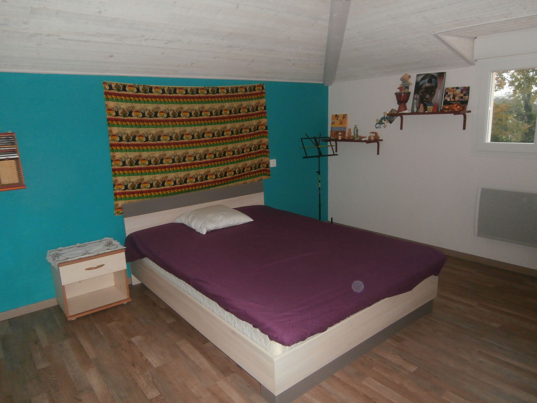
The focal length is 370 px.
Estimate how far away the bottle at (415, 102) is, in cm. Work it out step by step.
Edge pixels: (416, 94), (414, 112)
Physical size ≈ 17.3 cm
Apparent size = √((416 - 414)² + (112 - 94)²) = 18 px
Distance = focal length · physical size / apparent size = 370 · 17.3 / 18 = 355.6 cm
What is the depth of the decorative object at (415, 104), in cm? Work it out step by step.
Edge pixels: (416, 94), (414, 112)
Physical size ≈ 17.3 cm
Apparent size = √((416 - 414)² + (112 - 94)²) = 18 px
Distance = focal length · physical size / apparent size = 370 · 17.3 / 18 = 355.6 cm
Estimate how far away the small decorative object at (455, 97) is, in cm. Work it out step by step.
Edge pixels: (443, 99), (468, 99)
Physical size ≈ 22.8 cm
Apparent size = 468 - 443 = 25 px
Distance = focal length · physical size / apparent size = 370 · 22.8 / 25 = 337.4 cm
